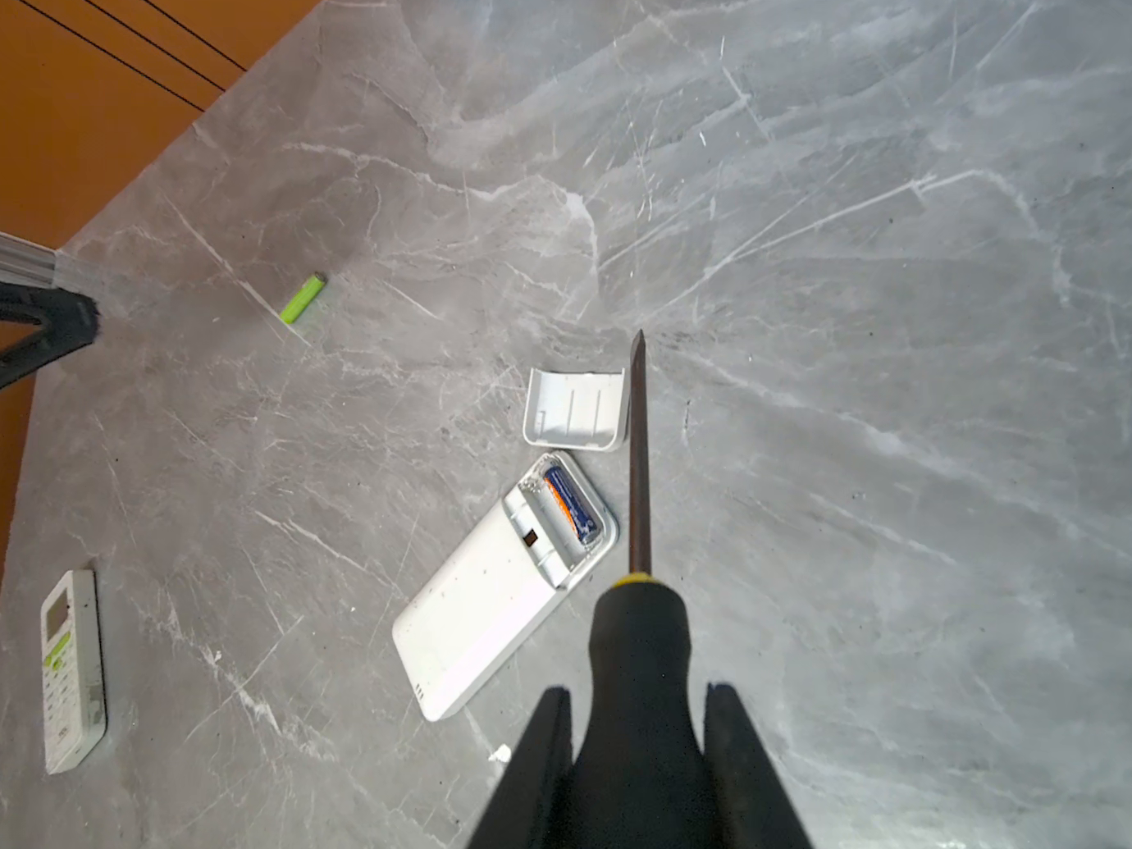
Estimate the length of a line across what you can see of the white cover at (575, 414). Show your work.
Actual size ≈ 3.6 cm
Opposite edges: (574, 449), (577, 373)
Apparent size = √((577 − 574)² + (449 − 373)²) = 76 px
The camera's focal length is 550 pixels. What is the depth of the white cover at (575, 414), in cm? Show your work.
Distance from the camera = focal length × actual size ÷ apparent size = 550 × 3.6 ÷ 76 = 26.1 cm
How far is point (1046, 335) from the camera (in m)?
0.193
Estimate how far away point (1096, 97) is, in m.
0.201
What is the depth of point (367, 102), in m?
0.429
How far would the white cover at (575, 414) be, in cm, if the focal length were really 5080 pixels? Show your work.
Distance from the camera = focal length × actual size ÷ apparent size = 5080 × 3.6 ÷ 76 = 240.6 cm
